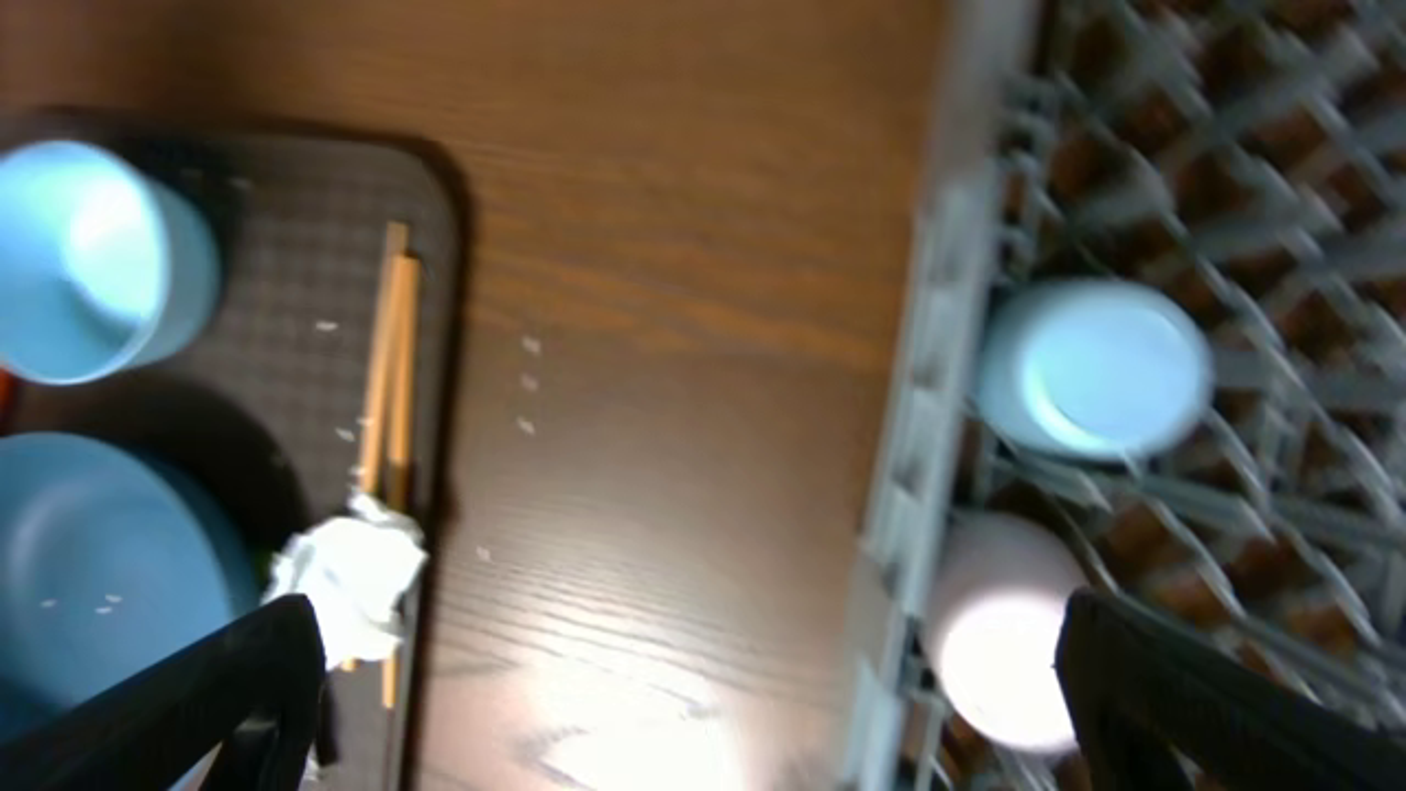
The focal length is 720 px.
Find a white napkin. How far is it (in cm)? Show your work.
Location: (348, 563)
Edge pixels: (311, 529), (401, 628)
Size in the image = √((401 − 311)² + (628 − 529)²) = 134 px
Physical size ≈ 6.9 cm
Depth = focal length × physical size / size in the image = 720 × 6.9 / 134 = 37.1 cm
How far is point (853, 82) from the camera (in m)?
0.341
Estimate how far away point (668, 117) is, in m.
0.354
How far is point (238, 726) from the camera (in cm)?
7.3
